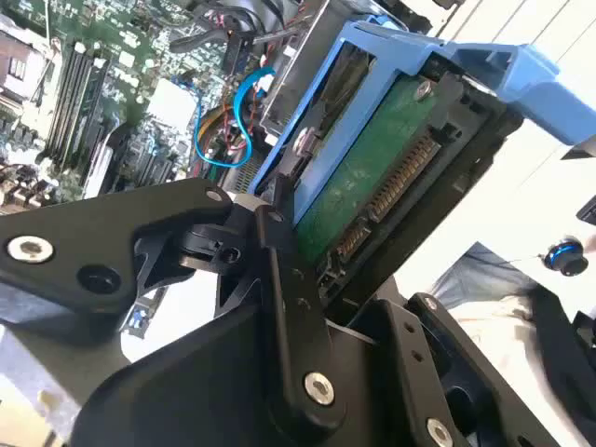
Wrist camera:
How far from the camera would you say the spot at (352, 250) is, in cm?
10.7 cm
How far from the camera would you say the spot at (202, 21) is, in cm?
36.7 cm
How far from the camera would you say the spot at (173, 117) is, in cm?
41.5 cm
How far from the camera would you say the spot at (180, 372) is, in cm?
6.3 cm
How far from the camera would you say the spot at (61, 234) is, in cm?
7.0 cm
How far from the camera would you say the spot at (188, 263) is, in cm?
10.5 cm
